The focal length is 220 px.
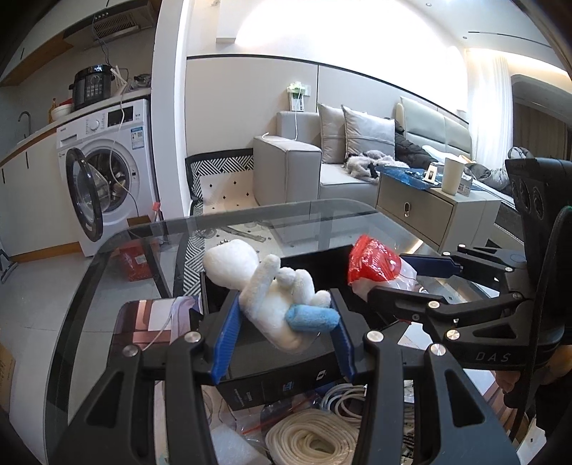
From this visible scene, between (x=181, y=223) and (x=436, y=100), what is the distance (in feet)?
10.06

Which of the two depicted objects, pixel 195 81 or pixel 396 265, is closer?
pixel 396 265

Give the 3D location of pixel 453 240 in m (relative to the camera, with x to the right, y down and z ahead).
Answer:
(0.661, 0.012, 0.676)

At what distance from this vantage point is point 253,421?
0.14 metres

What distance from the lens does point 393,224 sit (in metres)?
0.49

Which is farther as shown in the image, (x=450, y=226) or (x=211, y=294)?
(x=450, y=226)

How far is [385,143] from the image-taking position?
1.38m

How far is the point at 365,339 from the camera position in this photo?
75 millimetres

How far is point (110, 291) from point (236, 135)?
4.982 ft

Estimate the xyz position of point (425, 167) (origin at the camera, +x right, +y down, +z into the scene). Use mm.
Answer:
(1095, -542, 1388)

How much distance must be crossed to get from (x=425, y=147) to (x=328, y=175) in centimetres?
131.5

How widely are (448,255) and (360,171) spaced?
1.13m

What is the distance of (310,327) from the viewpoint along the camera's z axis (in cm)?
9.6

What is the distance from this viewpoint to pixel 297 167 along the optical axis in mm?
987

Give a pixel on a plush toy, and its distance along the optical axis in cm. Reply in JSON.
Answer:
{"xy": [272, 297], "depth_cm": 11.3}

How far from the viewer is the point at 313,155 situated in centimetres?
96.8

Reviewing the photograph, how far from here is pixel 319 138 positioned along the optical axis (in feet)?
5.15

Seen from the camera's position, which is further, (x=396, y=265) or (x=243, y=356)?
(x=243, y=356)
